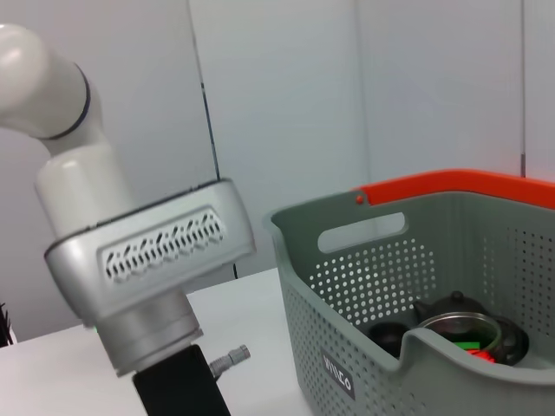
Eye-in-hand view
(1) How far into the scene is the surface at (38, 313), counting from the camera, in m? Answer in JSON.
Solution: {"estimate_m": 0.882}
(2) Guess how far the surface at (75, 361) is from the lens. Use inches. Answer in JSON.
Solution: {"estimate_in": 27.5}
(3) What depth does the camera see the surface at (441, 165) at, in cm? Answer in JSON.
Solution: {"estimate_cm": 73.2}
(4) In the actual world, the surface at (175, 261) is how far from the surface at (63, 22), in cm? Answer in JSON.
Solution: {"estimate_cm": 65.6}
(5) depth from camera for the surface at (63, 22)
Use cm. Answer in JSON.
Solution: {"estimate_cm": 80.5}
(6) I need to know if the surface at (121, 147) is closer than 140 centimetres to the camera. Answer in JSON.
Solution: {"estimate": true}
